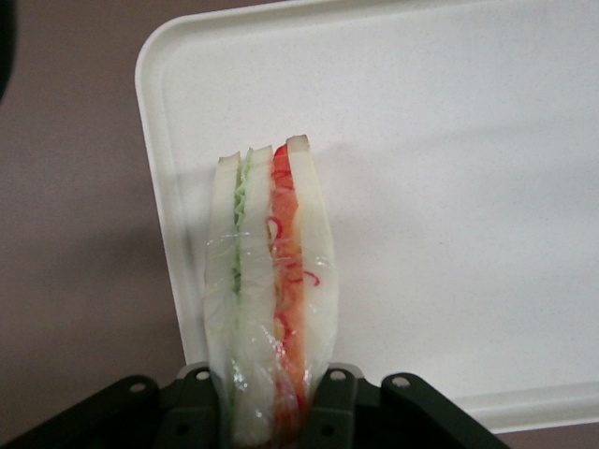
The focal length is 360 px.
Input: Which one's further back, the spot at pixel [161, 359] or the sandwich seen at [270, 290]?
Output: the spot at pixel [161, 359]
Input: how far past the spot at pixel [213, 292] is the spot at pixel [526, 110], depth-wise
Answer in mm.
Output: ~69 mm
Input: Compute the depth of the spot at pixel [107, 94] in camera coordinates. Answer in mm.
Output: ~215 mm
Input: Tell me how far into the scene the spot at pixel [93, 268] sits, measured from the camera. Answer in mm.
Output: ~228 mm
Input: how far is it the sandwich seen at [270, 290] to the spot at pixel [107, 94]
Answer in mm.
Output: ~166 mm
Input: Could you tell me how far apart the spot at pixel [141, 14] and the spot at pixel [213, 292] really are? Answer in mm.
Output: ~173 mm
